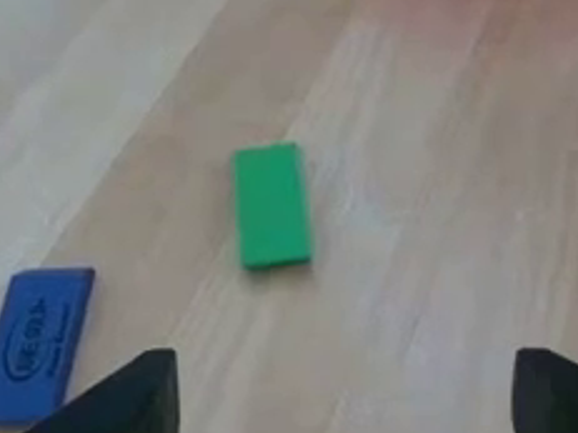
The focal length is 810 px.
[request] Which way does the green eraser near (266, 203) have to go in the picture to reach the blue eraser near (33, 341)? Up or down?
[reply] down
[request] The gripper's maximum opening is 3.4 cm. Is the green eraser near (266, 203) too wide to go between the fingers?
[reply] no
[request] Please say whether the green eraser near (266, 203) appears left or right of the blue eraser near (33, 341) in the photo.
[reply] right
